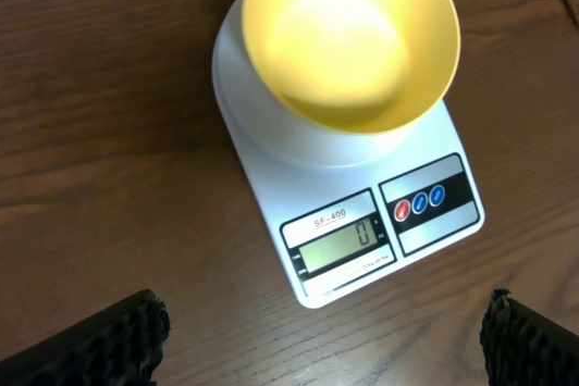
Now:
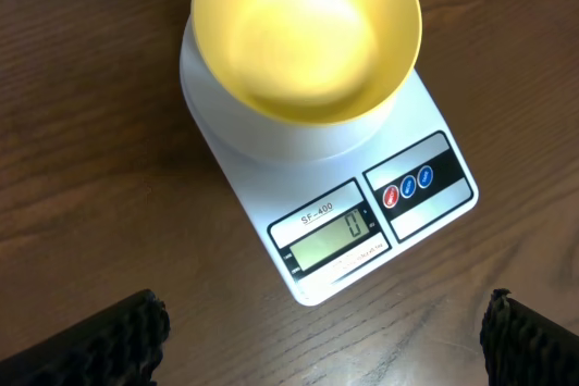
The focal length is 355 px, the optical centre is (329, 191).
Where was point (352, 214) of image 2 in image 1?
[363, 223]
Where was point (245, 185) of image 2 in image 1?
[264, 180]
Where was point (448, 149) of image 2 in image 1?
[462, 172]
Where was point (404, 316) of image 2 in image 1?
[399, 329]
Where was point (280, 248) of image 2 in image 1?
[289, 248]
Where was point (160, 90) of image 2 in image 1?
[188, 76]
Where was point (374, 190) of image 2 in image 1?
[387, 203]
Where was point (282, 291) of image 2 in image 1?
[284, 291]
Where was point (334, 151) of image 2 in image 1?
[356, 160]
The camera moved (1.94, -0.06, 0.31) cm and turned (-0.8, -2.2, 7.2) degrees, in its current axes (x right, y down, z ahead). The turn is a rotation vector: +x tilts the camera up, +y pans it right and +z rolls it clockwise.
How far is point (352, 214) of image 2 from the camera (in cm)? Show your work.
Same point in image 1: (363, 223)
Lens distortion: small
Without the rotation = (363, 223) rotated by (0.8, 2.2, -7.2) degrees = (380, 213)
Parallax in x = 380 - 352 = 28 px
Pixels from centre = 380 - 329 = 51 px
Depth = (focal length * move right - pixels from centre * move ahead) / parallax = (355 * 1.94 - 51 * 0.31) / 28 = (688.7 - 15.81) / 28 = 672.89 / 28 = 24.0 cm
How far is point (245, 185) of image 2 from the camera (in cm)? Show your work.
Same point in image 1: (264, 180)
Lens distortion: small
Without the rotation = (264, 180) rotated by (0.8, 2.2, -7.2) degrees = (277, 182)
Parallax in x = 277 - 245 = 32 px
Pixels from centre = 277 - 329 = -52 px
Depth = (focal length * move right - pixels from centre * move ahead) / parallax = (355 * 1.94 - (-52) * 0.31) / 32 = (688.7 - (-16.12)) / 32 = 704.82 / 32 = 22.0 cm
